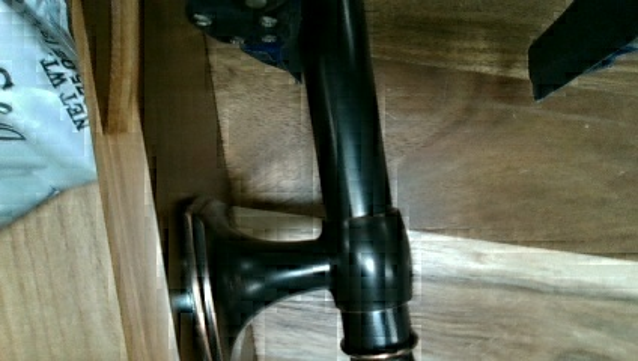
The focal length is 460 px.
Work out how far the surface at (602,312) is from the camera's viewpoint.
Options: 21 cm | 33 cm
=> 21 cm
What is the distance between the camera and the surface at (413,230)?
Options: 21 cm | 11 cm
=> 21 cm
Quick one: depth of the surface at (419,322)?
Options: 10 cm | 21 cm
=> 21 cm
